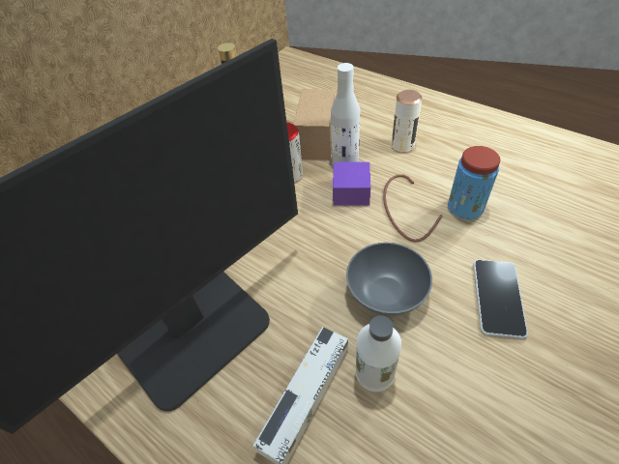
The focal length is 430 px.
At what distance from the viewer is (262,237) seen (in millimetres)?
709

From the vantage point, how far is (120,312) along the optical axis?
0.564 meters

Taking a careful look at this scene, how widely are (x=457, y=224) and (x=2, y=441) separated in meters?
1.711

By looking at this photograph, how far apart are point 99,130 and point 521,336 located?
25.66 inches

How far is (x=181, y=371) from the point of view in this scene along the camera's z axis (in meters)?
0.669

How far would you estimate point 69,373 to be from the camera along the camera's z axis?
21.85 inches

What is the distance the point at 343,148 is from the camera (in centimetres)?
90.6

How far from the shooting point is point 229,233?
64.1 cm

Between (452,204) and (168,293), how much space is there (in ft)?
1.802

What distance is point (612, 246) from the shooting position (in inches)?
30.65

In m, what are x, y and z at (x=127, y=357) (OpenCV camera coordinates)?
(-0.294, 0.202, 0.690)

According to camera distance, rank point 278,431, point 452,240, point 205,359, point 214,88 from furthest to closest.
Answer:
point 452,240, point 205,359, point 278,431, point 214,88

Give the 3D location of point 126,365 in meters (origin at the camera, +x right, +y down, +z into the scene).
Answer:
(-0.293, 0.214, 0.683)

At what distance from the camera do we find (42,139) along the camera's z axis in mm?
844

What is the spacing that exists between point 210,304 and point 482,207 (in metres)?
0.536

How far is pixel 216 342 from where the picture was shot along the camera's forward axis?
27.42 inches

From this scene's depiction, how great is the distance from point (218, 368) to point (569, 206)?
73.1cm

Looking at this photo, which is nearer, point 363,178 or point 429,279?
point 429,279

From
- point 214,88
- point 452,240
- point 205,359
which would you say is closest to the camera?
point 214,88

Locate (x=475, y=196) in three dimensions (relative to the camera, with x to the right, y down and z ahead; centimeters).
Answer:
(30.5, -6.5, 78.7)

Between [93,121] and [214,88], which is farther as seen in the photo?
[93,121]

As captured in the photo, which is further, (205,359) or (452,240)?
(452,240)

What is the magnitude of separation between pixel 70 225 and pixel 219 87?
0.220 meters
